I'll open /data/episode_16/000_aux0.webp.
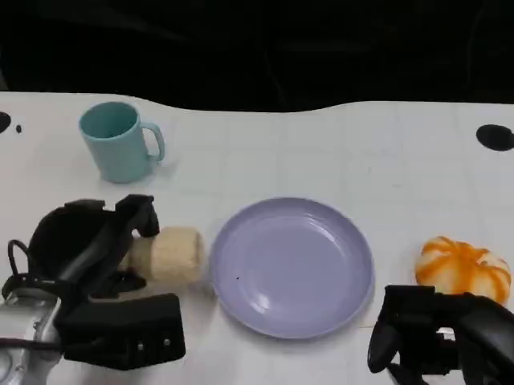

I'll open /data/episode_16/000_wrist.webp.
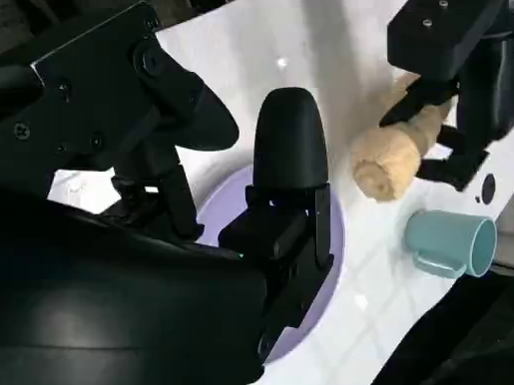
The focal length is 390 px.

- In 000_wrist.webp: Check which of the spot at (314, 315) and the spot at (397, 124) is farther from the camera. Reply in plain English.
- The spot at (314, 315), by depth.
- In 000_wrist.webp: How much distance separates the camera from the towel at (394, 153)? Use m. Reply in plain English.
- The depth is 0.356 m.
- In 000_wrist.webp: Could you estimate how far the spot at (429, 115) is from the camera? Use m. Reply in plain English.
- 0.371 m.
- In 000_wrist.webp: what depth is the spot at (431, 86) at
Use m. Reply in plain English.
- Close to 0.361 m.
